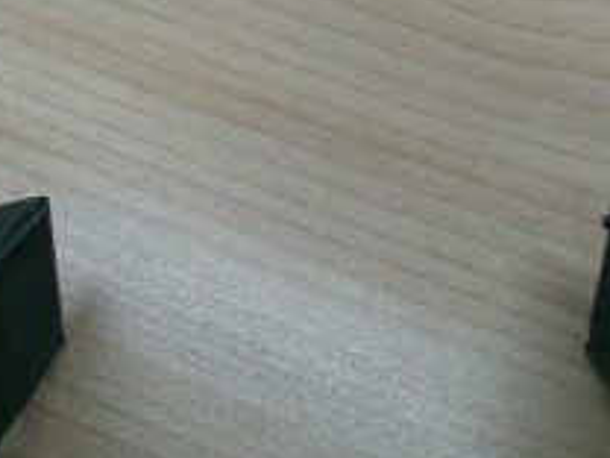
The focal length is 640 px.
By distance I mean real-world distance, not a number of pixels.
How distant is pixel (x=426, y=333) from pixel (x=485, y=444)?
1.8 centimetres
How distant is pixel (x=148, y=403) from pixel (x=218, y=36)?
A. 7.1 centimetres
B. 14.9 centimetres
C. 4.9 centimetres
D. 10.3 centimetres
A.
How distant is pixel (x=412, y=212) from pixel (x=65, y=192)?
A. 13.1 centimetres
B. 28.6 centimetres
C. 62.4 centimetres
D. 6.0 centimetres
D.
